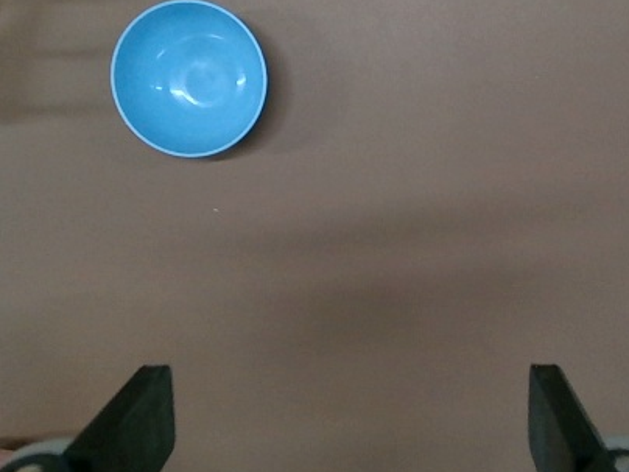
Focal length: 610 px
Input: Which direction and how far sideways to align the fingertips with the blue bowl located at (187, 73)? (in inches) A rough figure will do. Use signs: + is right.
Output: -7
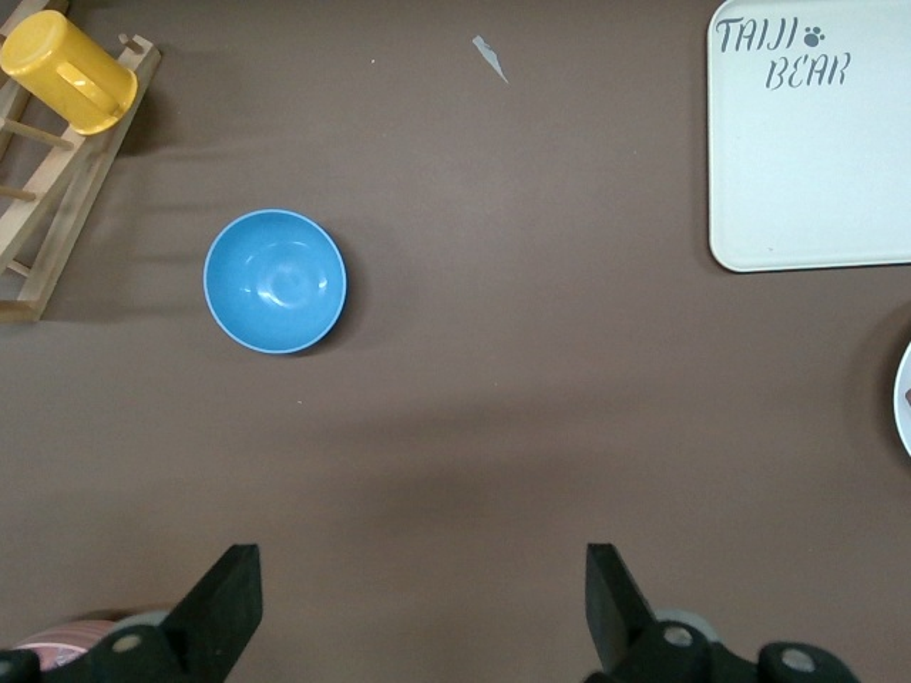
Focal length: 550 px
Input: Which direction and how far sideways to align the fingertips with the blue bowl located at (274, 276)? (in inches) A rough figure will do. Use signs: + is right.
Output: -7
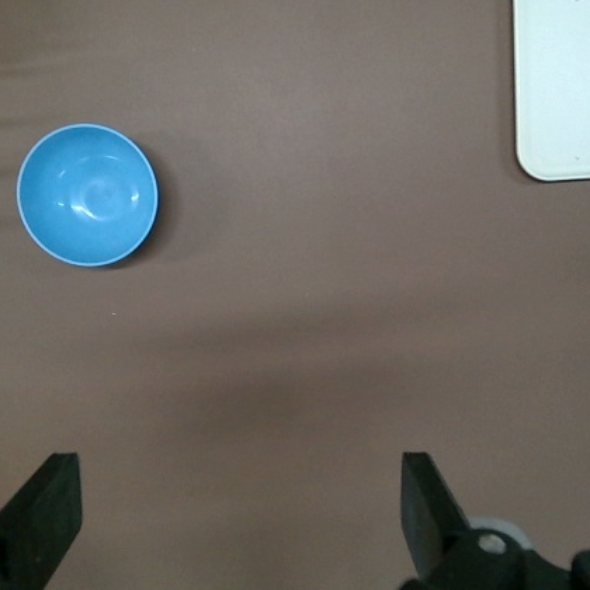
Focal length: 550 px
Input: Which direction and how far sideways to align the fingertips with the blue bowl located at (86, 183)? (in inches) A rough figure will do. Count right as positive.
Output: -7
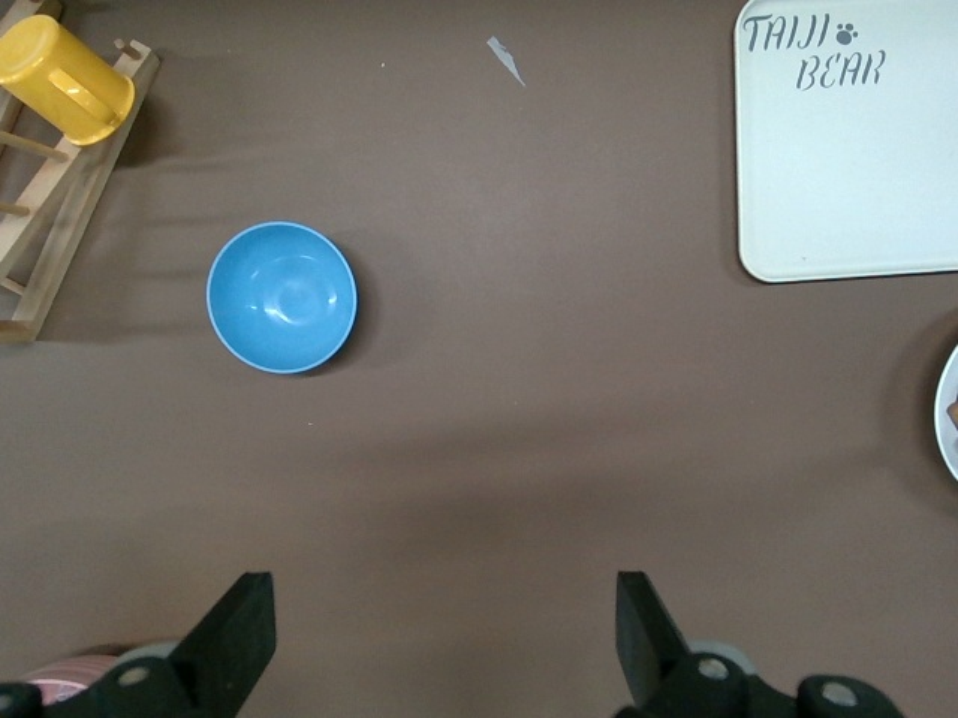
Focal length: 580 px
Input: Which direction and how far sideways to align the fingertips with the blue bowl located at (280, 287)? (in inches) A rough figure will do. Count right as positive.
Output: -7
